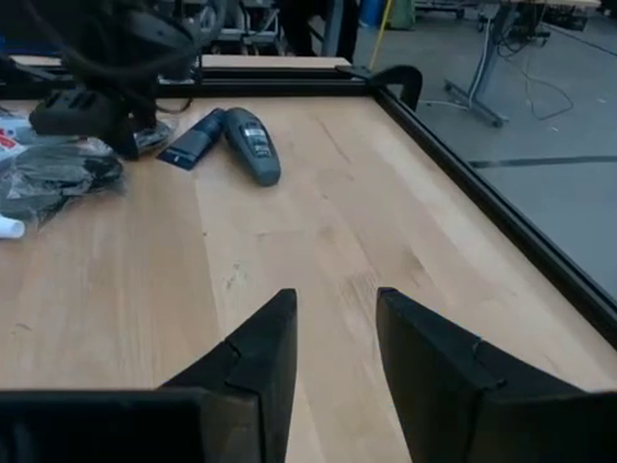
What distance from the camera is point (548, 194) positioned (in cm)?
218.6

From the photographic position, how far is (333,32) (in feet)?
8.075

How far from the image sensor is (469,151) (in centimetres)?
245.9

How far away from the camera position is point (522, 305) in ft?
1.166

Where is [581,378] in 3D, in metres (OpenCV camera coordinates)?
(0.198, 0.107, 0.305)

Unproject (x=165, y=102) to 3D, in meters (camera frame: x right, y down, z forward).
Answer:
(-0.200, -0.180, 0.572)

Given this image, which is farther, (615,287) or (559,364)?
(615,287)

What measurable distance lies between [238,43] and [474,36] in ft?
11.102

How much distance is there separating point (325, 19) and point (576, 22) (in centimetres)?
201.8

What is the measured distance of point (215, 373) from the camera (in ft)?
0.202

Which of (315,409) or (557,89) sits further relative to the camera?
(557,89)

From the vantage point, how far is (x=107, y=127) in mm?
329

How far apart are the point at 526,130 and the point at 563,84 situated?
1.266 metres

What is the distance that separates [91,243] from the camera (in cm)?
34.7

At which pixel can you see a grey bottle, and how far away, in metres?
(252,145), 0.447 metres

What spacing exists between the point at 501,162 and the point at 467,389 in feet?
8.542

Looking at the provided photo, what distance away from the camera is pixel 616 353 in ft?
1.075

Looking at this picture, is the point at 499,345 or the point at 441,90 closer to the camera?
the point at 499,345
